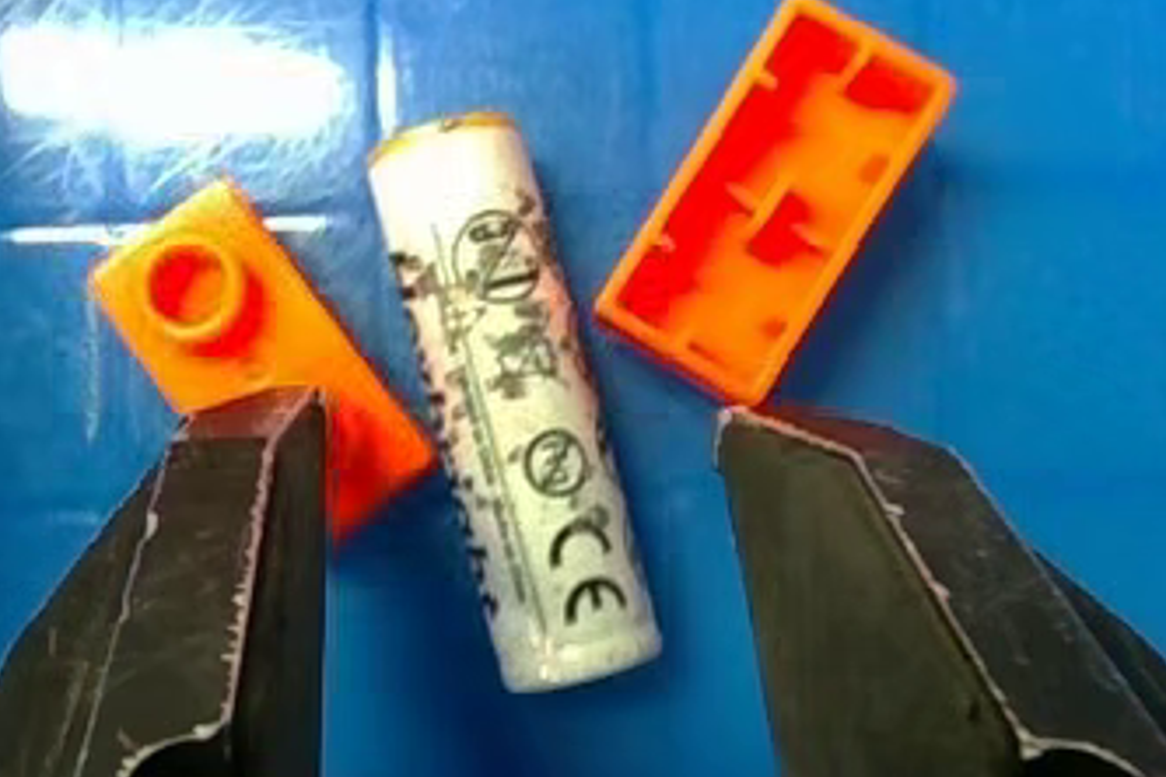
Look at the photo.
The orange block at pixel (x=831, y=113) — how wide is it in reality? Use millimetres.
Measured across, the orange block at pixel (x=831, y=113) comes to 15 mm.
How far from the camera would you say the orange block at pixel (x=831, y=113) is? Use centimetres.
From where the picture was taken, the orange block at pixel (x=831, y=113) is about 11.7 cm away.
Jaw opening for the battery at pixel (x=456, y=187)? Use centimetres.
The width of the battery at pixel (x=456, y=187) is 1.4 cm.
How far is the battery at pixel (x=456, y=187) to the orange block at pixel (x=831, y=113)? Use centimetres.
The battery at pixel (x=456, y=187) and the orange block at pixel (x=831, y=113) are 3.2 cm apart.
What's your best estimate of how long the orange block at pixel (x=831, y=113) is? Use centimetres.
In the real world, the longest dimension of the orange block at pixel (x=831, y=113) is about 3.2 cm.
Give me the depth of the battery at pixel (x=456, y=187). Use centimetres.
The distance between the lens and the battery at pixel (x=456, y=187) is 11.7 cm.
